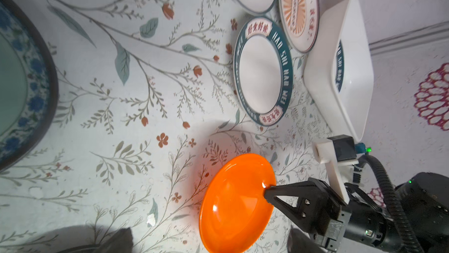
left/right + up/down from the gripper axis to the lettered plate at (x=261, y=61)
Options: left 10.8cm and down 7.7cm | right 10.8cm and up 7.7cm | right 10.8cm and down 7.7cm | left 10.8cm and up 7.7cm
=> right 10.8cm and up 7.7cm
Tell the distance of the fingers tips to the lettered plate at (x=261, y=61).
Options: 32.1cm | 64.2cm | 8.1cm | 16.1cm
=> 32.1cm
